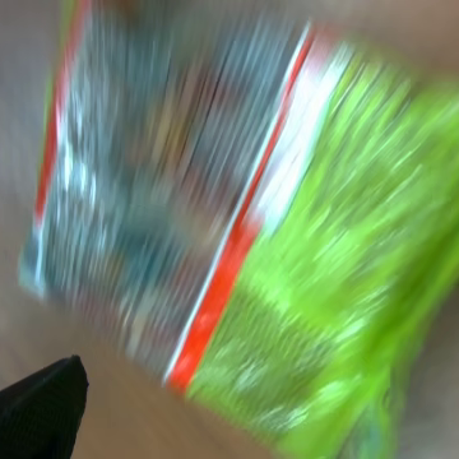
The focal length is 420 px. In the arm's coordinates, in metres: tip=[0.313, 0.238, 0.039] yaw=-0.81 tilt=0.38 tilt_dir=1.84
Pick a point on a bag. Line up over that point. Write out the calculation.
Bag: pixel (286, 180)
Spot straight below the gripper: (333, 297)
Offset right in the picture ≈ -0.017 m
Offset up in the picture ≈ 0.038 m
Picture right, in the arm's axes = (cos(yaw), sin(yaw)) = (cos(-0.81), sin(-0.81)) = (0.689, -0.724)
Picture up, in the arm's axes = (-sin(yaw), cos(yaw)) = (0.724, 0.689)
Move = offset right × picture right + offset up × picture up = -0.017 × (0.689, -0.724) + 0.038 × (0.724, 0.689) = (0.016, 0.038) m
New position = tip + move = (0.313, 0.238) + (0.016, 0.038) = (0.329, 0.276) m
Length of the move = √(0.016² + 0.038²) = 0.041 m
Already lined up (within 0.02 m)? 0.041 ≥ 0.02, so no
